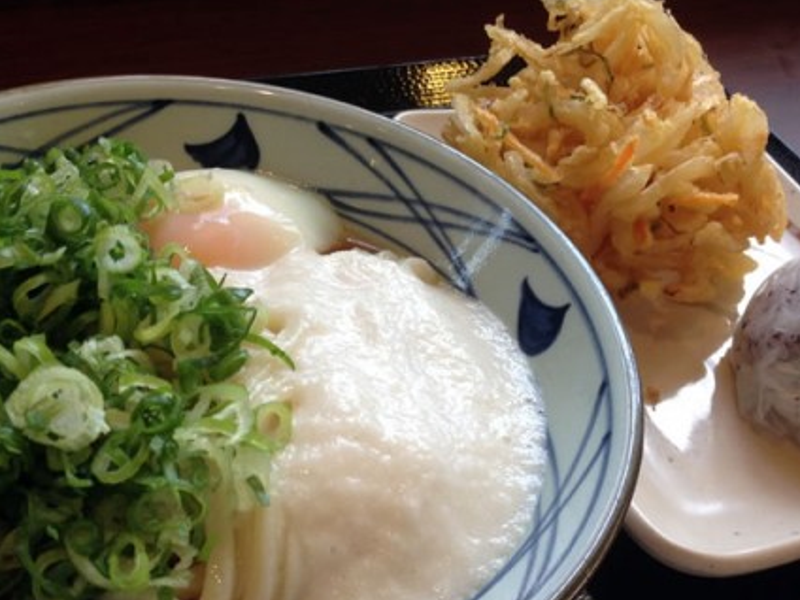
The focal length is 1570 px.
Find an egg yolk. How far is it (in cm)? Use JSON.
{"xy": [227, 236], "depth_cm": 38.3}
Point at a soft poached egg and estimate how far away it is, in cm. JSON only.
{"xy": [242, 219], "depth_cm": 38.6}
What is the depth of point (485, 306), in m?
0.382
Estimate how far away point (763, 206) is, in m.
0.466
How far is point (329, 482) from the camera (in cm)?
32.3
